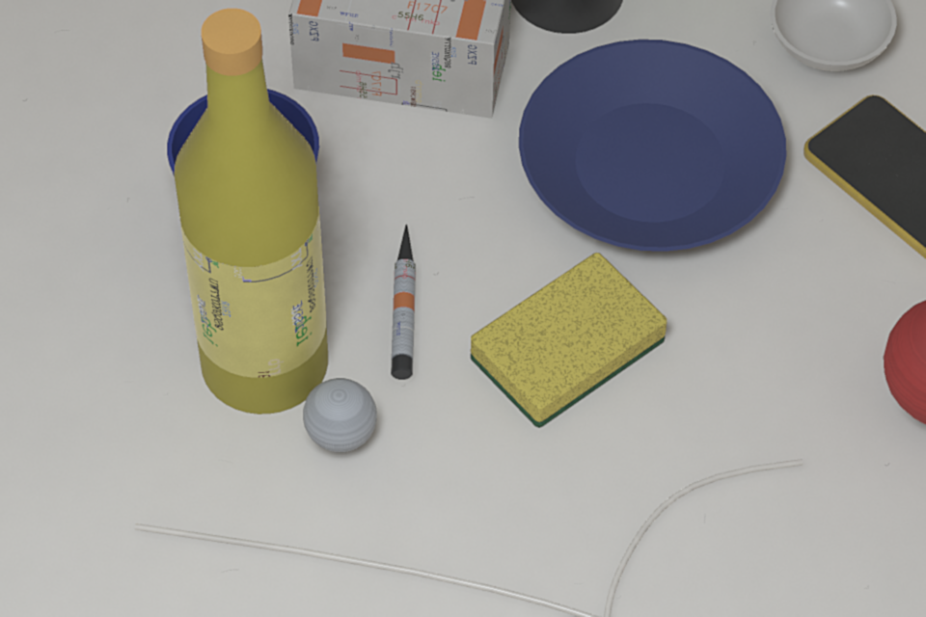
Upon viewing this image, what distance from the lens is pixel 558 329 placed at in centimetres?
154.3

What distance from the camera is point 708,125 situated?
1.66 metres

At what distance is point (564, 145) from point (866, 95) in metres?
0.20

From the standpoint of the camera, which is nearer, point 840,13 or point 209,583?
point 209,583

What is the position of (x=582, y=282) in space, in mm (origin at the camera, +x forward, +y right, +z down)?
(1562, 71, -15)

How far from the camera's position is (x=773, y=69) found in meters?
1.69

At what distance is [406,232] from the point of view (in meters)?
1.60

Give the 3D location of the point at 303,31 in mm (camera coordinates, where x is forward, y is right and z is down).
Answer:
(1625, -99, -172)

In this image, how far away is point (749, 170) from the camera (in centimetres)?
162.5

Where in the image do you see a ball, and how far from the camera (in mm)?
[340,415], 1491 mm

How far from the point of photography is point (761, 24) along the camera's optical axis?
5.602ft

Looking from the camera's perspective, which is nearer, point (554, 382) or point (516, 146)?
point (554, 382)

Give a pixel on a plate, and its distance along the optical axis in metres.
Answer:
[652,145], 1.646 metres

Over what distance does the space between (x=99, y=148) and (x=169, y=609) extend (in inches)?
13.00

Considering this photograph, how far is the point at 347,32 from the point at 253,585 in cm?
35.9

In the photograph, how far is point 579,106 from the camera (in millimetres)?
1656

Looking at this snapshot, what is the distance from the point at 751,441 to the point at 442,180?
0.858 ft

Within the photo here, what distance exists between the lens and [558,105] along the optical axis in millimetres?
1649
